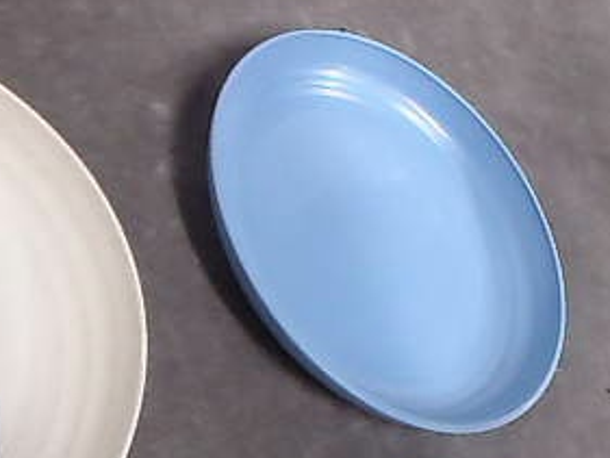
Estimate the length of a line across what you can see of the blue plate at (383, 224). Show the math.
Physical size ≈ 19.3 cm
Edge pixels: (249, 52), (520, 413)
Size in pixels = √((520 - 249)² + (413 - 52)²) = 451 px
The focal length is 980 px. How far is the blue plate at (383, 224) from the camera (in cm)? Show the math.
Distance from the camera = focal length · physical size / size in pixels = 980 · 19.3 / 451 = 41.9 cm
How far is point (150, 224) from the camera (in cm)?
38.2
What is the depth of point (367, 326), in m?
0.416
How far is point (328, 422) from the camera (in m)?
0.388
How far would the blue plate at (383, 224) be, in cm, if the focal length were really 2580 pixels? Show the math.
Distance from the camera = focal length · physical size / size in pixels = 2580 · 19.3 / 451 = 110.4 cm
